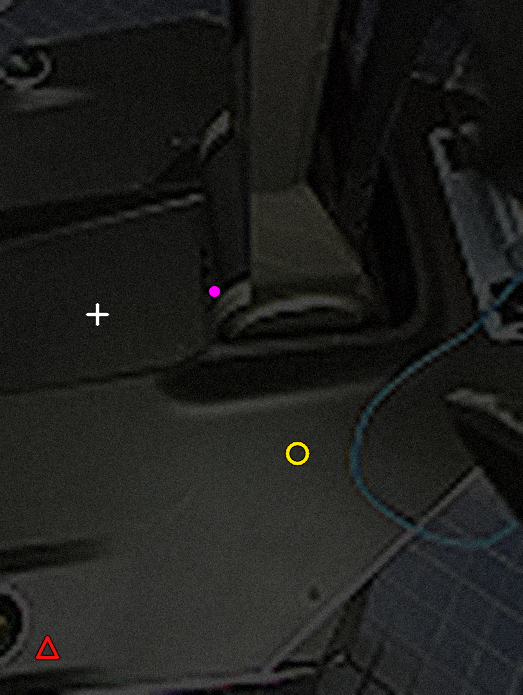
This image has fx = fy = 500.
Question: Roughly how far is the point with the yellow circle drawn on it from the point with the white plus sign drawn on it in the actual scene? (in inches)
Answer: Somewhere around 9.5 inches.

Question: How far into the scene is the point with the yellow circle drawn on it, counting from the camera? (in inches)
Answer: Its depth is about 15.6 inches.

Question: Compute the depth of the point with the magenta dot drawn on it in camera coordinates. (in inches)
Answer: 14.8 inches from the camera.

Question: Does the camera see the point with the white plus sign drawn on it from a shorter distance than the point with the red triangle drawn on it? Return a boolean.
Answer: false

